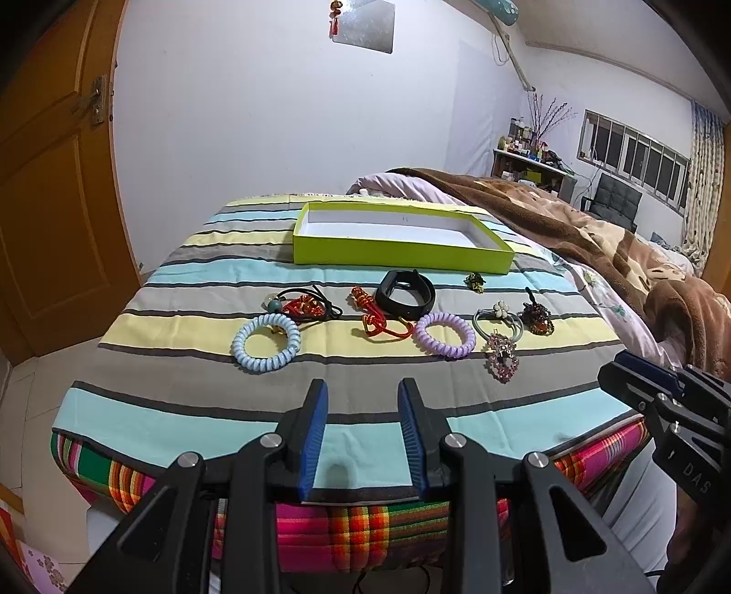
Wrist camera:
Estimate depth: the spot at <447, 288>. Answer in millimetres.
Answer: 297 millimetres
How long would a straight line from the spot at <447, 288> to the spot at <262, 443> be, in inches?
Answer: 10.4 inches
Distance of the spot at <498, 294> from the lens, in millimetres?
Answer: 297 millimetres
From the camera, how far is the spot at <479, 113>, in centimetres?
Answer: 167.7 centimetres
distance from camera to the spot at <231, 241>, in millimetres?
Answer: 357 millimetres
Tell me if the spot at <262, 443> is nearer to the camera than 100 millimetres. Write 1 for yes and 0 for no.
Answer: 1
